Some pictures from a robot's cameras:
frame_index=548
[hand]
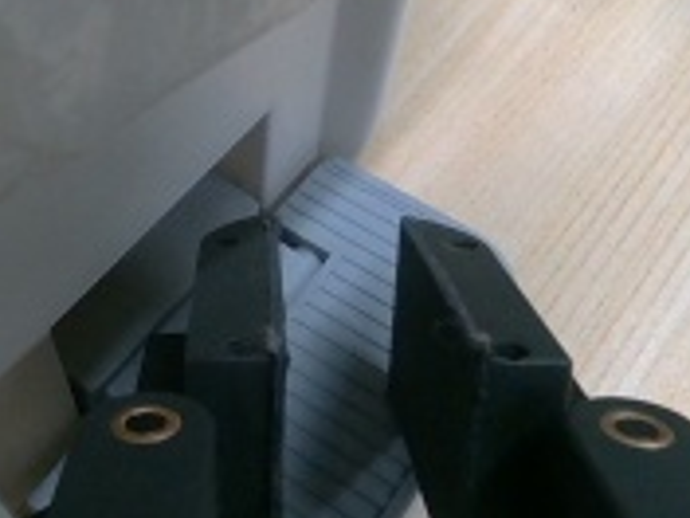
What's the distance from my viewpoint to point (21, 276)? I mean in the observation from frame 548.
0.066 m.
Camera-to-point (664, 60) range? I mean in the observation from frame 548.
0.173 m.
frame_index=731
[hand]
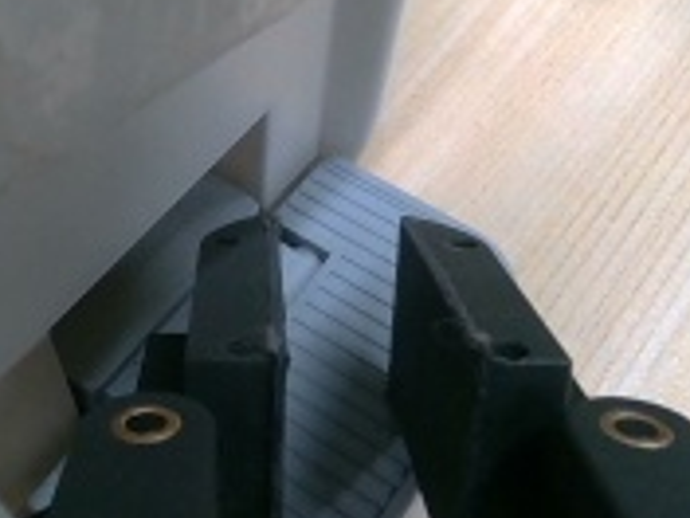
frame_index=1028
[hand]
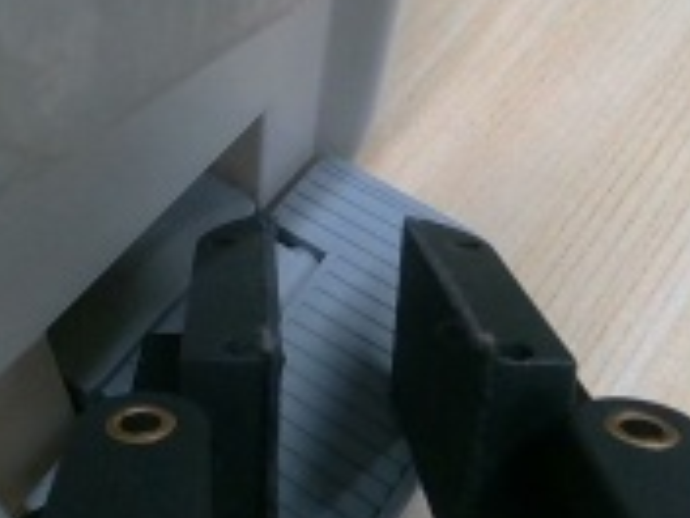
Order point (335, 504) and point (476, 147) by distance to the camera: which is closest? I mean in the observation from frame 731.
Point (335, 504).
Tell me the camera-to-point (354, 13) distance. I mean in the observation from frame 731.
0.100 m.
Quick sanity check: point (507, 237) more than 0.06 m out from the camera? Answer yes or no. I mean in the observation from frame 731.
Yes.
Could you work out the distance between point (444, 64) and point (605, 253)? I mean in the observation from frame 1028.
0.050 m.
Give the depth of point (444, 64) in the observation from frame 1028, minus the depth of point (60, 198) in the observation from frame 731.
0.101 m.
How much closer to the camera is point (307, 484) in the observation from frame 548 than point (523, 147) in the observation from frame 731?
0.065 m.
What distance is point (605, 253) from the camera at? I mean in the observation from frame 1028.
0.144 m.
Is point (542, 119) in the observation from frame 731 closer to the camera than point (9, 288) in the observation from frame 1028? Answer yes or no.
No.
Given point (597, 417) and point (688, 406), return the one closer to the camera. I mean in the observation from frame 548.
Point (597, 417).
